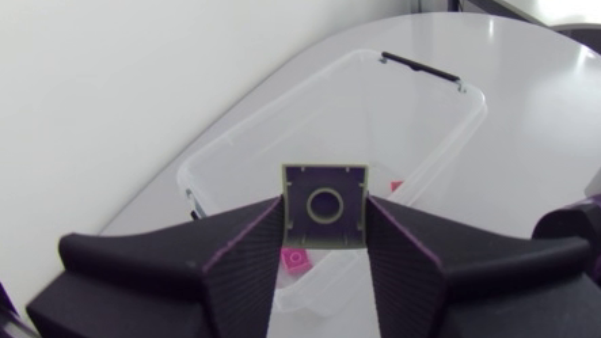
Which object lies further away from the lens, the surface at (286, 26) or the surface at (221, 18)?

the surface at (286, 26)

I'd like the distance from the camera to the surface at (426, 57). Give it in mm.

about 637mm

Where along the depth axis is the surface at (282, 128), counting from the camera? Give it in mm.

about 349mm

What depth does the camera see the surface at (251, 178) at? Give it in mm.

about 349mm

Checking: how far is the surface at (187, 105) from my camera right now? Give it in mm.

about 590mm

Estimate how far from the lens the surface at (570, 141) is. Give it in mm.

about 380mm

